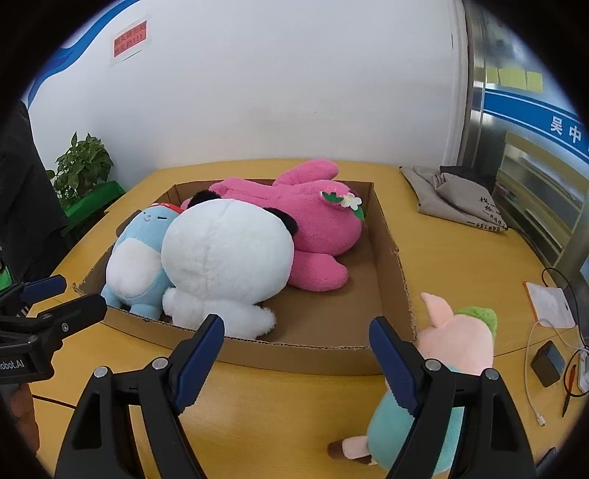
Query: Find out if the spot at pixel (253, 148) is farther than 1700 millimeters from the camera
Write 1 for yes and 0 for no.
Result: 0
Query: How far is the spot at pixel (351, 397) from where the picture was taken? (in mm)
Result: around 208 millimeters
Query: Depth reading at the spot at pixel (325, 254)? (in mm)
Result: around 320 millimeters
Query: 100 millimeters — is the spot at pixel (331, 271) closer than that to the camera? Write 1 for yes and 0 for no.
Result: 0
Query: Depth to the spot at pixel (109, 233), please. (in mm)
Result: around 477 millimeters
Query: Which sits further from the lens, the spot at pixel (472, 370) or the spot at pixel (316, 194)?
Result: the spot at pixel (316, 194)
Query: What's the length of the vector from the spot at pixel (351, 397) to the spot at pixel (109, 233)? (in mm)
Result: around 678 millimeters
